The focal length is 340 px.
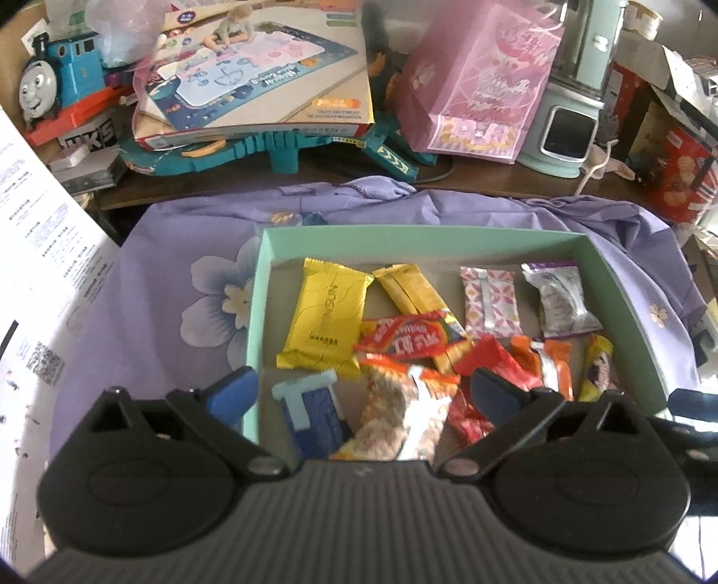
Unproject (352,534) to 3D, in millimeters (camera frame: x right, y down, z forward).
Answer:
(-1, 40, 43)

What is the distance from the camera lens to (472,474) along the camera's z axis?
5.7 centimetres

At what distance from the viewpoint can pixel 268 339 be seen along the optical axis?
0.291 metres

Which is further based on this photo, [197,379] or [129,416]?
[197,379]

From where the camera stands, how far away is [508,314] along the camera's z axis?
1.050 ft

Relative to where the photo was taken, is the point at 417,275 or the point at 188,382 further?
the point at 417,275

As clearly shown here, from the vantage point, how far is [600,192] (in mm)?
528

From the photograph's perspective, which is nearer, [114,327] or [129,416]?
[129,416]

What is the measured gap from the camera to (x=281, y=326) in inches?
11.87

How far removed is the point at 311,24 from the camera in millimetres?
364

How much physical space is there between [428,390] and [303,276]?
0.164 meters

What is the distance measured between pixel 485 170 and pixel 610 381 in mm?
381

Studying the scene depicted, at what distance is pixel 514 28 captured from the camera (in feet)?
0.934

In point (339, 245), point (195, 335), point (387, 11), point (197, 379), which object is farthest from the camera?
point (387, 11)

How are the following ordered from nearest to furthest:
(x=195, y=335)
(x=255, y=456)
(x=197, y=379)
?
(x=255, y=456), (x=197, y=379), (x=195, y=335)

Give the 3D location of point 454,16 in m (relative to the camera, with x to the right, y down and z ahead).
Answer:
(0.119, -0.349, 0.312)

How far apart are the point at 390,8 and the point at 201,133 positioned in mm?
391

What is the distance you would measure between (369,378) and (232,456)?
0.563ft

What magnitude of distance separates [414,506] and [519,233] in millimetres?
351

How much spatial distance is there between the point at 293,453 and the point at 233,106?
15.50 inches

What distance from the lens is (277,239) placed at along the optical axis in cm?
31.7

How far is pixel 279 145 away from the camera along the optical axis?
412 mm

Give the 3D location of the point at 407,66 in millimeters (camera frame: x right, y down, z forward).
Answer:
(73, -354, 447)
